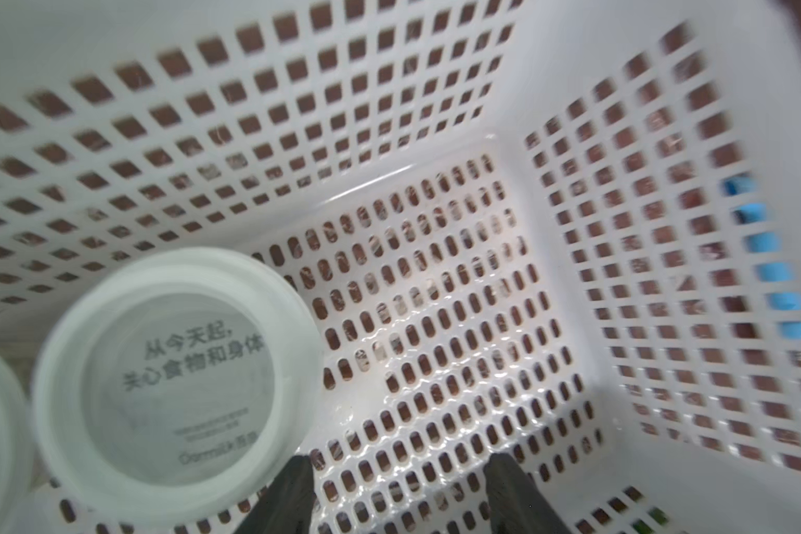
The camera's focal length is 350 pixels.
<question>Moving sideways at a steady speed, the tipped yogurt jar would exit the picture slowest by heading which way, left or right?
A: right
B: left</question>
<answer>A</answer>
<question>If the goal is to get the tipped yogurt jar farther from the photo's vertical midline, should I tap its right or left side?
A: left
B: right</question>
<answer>B</answer>
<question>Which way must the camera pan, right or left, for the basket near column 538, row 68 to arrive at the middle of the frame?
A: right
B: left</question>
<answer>A</answer>
